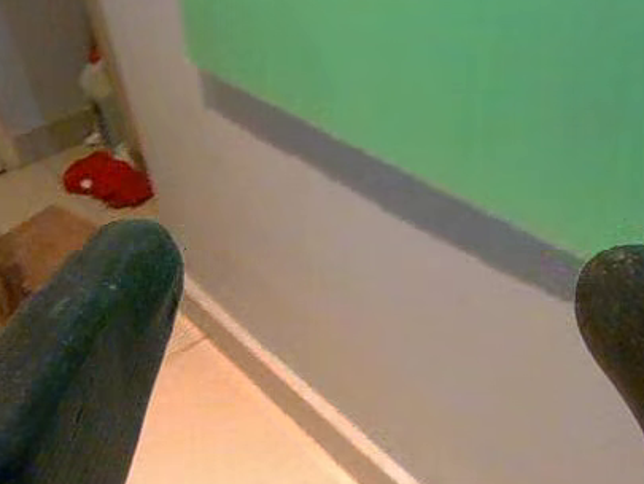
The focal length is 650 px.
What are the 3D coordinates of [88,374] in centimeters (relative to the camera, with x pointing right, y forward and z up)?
(-2.5, 6.9, -1.4)

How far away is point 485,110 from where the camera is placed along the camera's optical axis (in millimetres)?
426

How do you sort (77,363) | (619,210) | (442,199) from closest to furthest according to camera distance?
1. (77,363)
2. (619,210)
3. (442,199)

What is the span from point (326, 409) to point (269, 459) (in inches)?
4.88

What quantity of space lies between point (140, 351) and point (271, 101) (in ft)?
1.884

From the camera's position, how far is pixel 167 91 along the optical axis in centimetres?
85.3

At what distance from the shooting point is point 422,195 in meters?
0.536

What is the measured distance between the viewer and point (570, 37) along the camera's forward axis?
0.355 meters

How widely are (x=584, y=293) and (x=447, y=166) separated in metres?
0.390

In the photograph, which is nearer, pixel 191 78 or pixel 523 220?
pixel 523 220

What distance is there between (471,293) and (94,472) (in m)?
0.498

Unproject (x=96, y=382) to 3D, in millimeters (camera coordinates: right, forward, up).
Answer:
(-24, 70, -15)

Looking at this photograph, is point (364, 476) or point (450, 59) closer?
point (450, 59)

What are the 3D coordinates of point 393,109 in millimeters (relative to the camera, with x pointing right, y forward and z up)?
(55, 496, 103)

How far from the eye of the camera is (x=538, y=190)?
42.3 centimetres

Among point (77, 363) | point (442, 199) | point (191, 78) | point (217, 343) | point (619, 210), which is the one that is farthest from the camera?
point (217, 343)

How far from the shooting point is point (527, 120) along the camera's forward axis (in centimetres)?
40.3

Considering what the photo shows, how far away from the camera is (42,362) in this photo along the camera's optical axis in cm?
6.5

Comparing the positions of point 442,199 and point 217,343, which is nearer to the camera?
point 442,199

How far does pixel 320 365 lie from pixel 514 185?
0.505 meters

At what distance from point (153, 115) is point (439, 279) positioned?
53.8 centimetres

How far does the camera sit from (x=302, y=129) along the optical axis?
0.635 metres

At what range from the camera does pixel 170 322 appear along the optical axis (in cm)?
9.8
